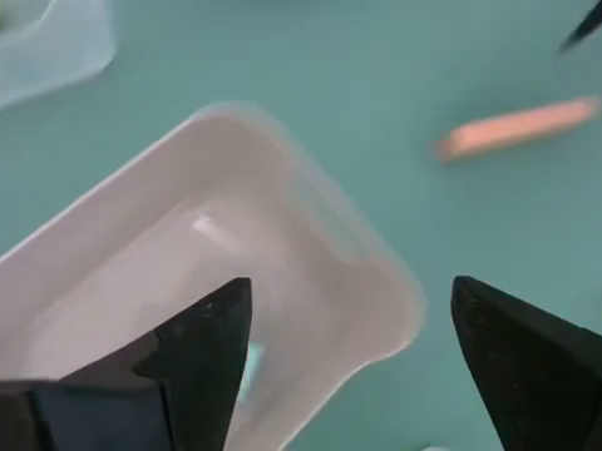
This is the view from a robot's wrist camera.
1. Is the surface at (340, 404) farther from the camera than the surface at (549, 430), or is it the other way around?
the surface at (340, 404)
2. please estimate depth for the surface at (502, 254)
30.4 centimetres
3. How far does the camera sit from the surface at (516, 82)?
33.4 centimetres
